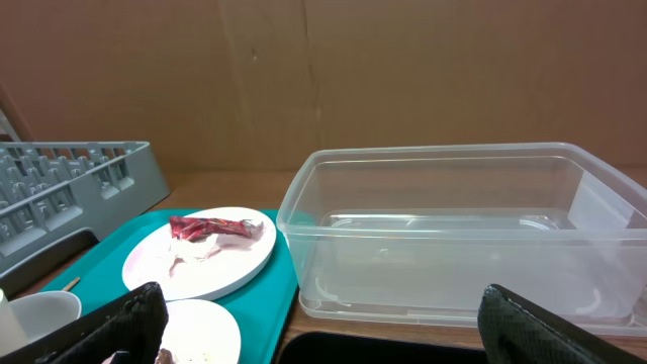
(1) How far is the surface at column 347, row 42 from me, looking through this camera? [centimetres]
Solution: 54.0 cm
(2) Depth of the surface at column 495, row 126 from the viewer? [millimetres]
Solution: 551 mm
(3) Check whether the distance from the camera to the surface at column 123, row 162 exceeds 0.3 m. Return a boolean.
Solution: true
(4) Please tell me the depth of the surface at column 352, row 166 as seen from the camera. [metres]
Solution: 0.436 m
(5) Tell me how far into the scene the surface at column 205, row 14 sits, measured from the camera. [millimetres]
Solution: 566 mm
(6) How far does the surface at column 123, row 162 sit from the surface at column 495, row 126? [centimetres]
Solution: 62.2 cm
